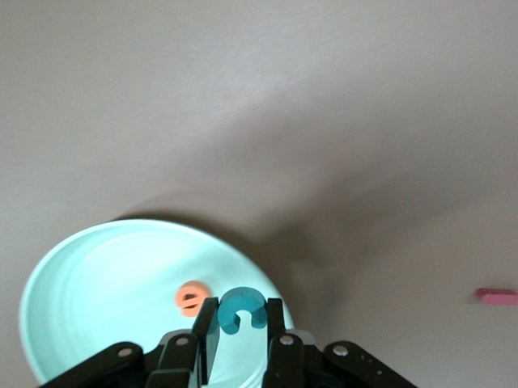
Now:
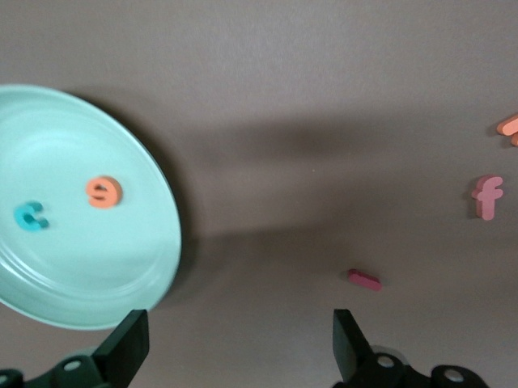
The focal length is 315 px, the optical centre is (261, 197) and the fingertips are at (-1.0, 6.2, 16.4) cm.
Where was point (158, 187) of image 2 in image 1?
[244, 273]
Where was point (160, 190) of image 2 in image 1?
[247, 275]
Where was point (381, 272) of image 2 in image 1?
[513, 281]
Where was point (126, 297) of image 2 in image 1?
out of view
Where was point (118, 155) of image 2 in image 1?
[196, 257]
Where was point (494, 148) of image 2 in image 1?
out of view
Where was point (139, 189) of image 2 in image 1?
[226, 283]
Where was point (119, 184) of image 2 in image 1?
[205, 285]
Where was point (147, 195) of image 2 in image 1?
[237, 286]
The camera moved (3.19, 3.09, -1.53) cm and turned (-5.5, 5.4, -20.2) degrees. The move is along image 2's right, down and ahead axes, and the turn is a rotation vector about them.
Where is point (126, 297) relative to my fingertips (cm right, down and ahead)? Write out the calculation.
Same point in image 1: out of view, so can't triangulate
Estimated depth ≈ 26.6 cm
Right of the camera = (x - centre x) · depth / focal length = (126 - 261) · 26.6 / 315 = -11.4 cm
Down from the camera = (y - centre y) · depth / focal length = (297 - 197) · 26.6 / 315 = 8.4 cm
From the fingertips = (right, down, depth) - fingertips = (-11.4, 8.4, 26.6) - (-1.0, 6.2, 16.4) = (-10.4, 2.2, 10.2) cm
Would the fingertips close on that exact spot? no
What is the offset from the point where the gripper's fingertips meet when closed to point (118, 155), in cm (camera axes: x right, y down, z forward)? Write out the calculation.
Same point in image 1: (196, 257)
Lens distortion: small
With the camera's turn undone = (196, 257) rotated by (5.5, -5.4, 20.2) degrees = (154, 196)
Parallax in y = 196 - 155 = 41 px
Pixels from centre = 196 - 197 = -1 px
Depth = (focal length · move down - pixels from centre · move ahead) / parallax = (315 · 3.09 - (-1) · (-1.53)) / 41 = (973.35 - 1.53) / 41 = 971.82 / 41 = 23.7 cm
Right of the camera = (x - centre x) · depth / focal length = (118 - 261) · 23.7 / 315 = -10.8 cm
Down from the camera = (y - centre y) · depth / focal length = (155 - 197) · 23.7 / 315 = -3.2 cm
From the fingertips = (right, down, depth) - fingertips = (-10.8, -3.2, 23.7) - (-1.0, 6.2, 16.4) = (-9.8, -9.4, 7.3) cm
Would the fingertips close on that exact spot? no
